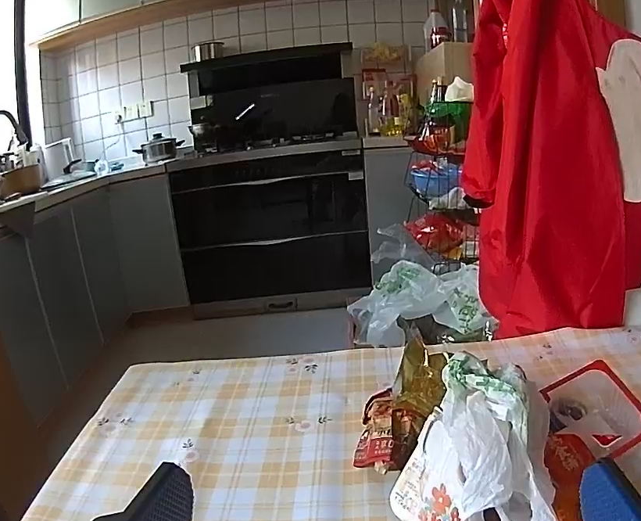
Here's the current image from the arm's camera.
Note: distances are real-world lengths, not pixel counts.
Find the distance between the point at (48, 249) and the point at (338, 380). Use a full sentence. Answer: The distance separating the point at (48, 249) and the point at (338, 380) is roughly 4.6 feet.
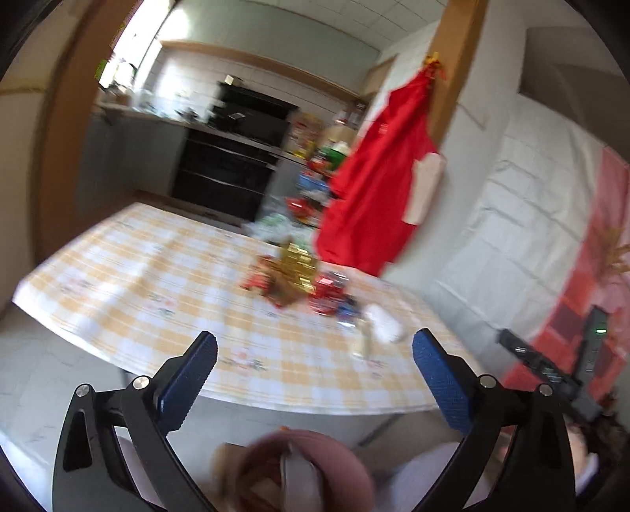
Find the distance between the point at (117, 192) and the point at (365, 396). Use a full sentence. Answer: The distance separating the point at (117, 192) and the point at (365, 396) is roughly 6.7 feet.
